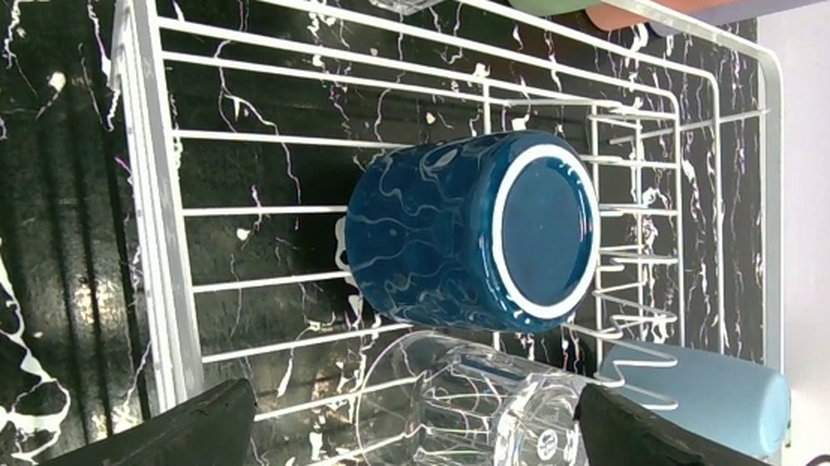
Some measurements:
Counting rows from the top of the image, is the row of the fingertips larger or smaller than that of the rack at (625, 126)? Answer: The row number is larger for the fingertips.
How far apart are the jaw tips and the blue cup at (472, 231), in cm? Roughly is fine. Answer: Roughly 9 cm.
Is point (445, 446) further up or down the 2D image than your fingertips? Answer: Point (445, 446) is further down in the 2D image.
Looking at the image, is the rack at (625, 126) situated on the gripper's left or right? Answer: Pretty sure it's right.
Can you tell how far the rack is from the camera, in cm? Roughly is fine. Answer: It's 46 cm away.
